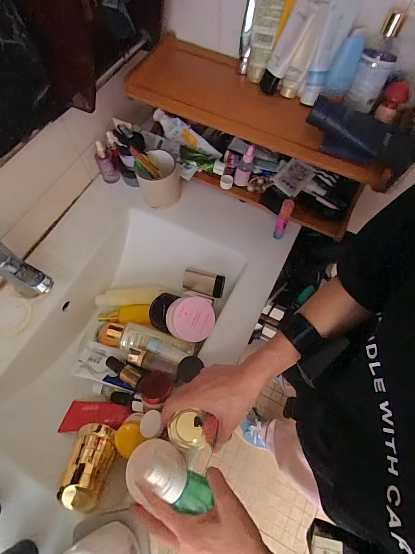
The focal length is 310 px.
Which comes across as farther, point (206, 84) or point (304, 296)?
point (304, 296)

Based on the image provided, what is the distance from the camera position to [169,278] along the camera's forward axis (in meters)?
0.676

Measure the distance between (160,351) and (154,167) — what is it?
36.2 cm

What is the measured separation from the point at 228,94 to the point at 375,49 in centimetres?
23.2

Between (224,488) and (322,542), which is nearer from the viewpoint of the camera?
(322,542)

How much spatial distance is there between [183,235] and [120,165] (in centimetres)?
20.5

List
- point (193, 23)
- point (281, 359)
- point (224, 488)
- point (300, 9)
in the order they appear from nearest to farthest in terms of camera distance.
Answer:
1. point (224, 488)
2. point (281, 359)
3. point (300, 9)
4. point (193, 23)

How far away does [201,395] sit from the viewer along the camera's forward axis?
0.415 metres

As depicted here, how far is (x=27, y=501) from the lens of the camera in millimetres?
453

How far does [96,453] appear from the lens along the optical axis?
462 millimetres

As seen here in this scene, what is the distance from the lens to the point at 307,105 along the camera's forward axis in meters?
0.536

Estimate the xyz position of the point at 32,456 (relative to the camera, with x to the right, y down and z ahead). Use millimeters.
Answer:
(-281, 287, 495)

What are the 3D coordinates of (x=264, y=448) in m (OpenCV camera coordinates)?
(0.198, 0.600, 1.097)

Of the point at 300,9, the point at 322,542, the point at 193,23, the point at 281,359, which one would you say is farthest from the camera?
the point at 193,23

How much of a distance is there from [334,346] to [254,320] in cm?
19.6

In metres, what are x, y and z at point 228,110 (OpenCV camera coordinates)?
(0.037, -0.288, 0.525)

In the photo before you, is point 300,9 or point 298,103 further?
point 298,103

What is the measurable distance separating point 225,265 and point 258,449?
0.788 m

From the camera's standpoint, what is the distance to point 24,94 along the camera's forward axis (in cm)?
43.8

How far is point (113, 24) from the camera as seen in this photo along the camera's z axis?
404 millimetres

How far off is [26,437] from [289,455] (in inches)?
24.55

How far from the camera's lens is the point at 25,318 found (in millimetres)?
563

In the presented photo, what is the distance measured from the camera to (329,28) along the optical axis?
1.538ft
